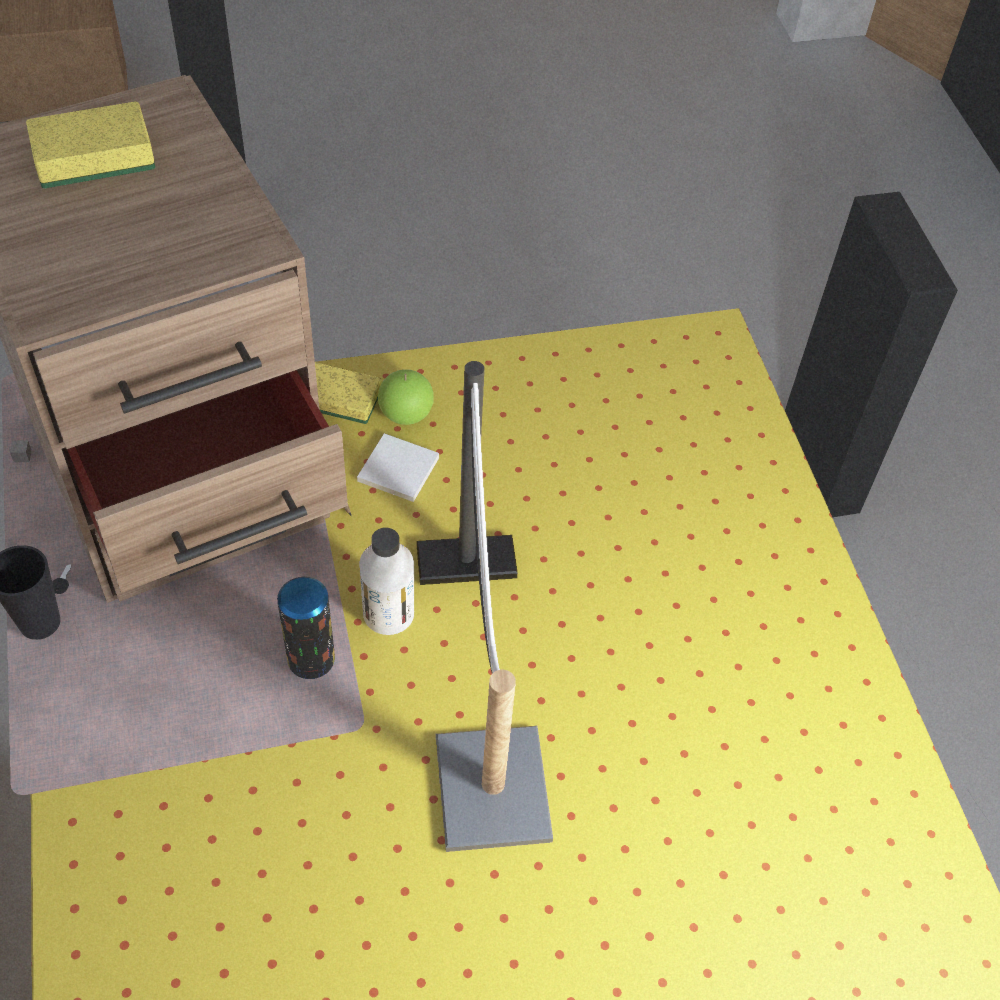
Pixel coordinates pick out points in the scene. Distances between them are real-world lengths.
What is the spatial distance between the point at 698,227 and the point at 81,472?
2.307 m

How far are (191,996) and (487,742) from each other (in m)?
0.370

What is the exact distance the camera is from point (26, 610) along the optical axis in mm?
1437

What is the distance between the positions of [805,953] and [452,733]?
1.383ft

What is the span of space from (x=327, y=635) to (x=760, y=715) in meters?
0.487

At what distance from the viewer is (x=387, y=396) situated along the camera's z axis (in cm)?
166.6

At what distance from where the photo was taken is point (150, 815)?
1379 mm

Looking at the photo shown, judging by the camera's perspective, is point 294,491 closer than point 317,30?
Yes

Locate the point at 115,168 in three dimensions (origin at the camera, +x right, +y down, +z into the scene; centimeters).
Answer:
(-38.4, -33.1, 132.7)

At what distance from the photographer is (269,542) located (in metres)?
1.574

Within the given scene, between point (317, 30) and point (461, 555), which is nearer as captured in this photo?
point (461, 555)

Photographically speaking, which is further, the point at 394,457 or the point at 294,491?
the point at 394,457

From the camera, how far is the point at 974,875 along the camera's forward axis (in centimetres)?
137.8

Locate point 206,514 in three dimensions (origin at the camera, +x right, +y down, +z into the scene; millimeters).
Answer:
(-295, 15, 1336)

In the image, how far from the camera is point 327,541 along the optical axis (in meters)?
1.594

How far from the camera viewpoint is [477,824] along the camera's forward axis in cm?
137.3

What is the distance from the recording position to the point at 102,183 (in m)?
1.328
